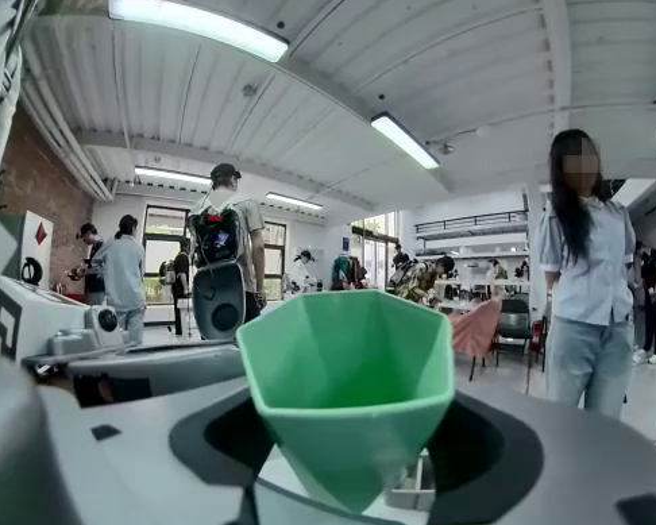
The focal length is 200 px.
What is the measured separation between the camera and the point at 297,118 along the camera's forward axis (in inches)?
86.40

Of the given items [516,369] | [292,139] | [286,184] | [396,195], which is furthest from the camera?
[396,195]

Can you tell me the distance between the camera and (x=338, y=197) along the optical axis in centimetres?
423.4

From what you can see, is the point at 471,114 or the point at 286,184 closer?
the point at 471,114

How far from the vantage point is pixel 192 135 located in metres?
2.36

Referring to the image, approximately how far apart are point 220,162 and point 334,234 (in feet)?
12.62

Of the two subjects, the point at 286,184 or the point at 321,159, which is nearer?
the point at 321,159

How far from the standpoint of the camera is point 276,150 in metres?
2.89

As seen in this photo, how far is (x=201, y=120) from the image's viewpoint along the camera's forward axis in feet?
6.91

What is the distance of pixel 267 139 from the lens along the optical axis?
260.7 centimetres

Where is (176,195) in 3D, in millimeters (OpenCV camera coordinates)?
(-3440, -1553, 4021)

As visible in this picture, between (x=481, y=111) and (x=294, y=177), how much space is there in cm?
304.9

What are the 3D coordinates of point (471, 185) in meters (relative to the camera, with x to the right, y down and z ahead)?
(2.697, -1.515, 3.247)

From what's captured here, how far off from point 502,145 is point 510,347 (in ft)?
9.65

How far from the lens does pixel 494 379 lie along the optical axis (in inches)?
60.55

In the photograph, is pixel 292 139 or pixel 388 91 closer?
pixel 388 91

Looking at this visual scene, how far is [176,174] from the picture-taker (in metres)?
2.66

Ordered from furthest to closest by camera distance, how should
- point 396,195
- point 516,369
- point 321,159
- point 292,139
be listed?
point 396,195
point 321,159
point 292,139
point 516,369

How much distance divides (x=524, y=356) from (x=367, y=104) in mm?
3739

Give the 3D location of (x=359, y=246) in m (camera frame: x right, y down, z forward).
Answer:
(0.955, -0.496, 6.106)

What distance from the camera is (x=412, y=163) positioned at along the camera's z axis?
9.781 feet

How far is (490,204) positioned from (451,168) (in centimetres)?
536.3

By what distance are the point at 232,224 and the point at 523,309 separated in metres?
3.36
